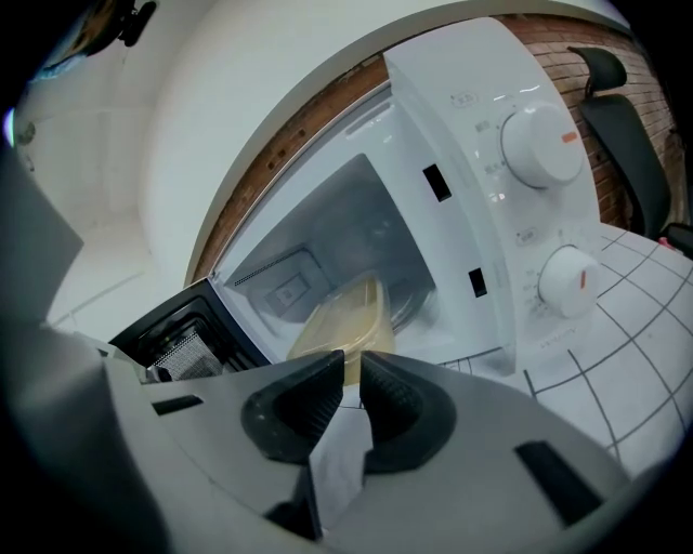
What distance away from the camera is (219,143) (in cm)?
46.1

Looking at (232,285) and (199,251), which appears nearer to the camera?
(232,285)

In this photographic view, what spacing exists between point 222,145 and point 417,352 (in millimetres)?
897

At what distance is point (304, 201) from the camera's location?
129 mm

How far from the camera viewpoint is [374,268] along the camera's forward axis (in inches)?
16.31

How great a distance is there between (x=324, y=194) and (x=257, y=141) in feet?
2.078

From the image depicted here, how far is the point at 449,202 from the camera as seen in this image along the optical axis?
9.2 centimetres

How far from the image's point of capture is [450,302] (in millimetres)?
119

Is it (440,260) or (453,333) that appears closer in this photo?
(440,260)

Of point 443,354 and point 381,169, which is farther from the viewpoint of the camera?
point 443,354

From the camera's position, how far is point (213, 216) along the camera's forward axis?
0.727 metres

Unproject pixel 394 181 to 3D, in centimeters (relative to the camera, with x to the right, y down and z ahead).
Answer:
(3.1, -6.2, 9.9)

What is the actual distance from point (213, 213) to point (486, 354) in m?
1.115

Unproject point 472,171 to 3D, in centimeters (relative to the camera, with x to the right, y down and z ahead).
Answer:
(6.2, -5.1, 6.2)

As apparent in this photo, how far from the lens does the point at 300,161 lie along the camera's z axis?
11.2 cm

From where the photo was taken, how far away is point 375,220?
1.198 ft

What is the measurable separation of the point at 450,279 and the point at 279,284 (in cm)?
34.5
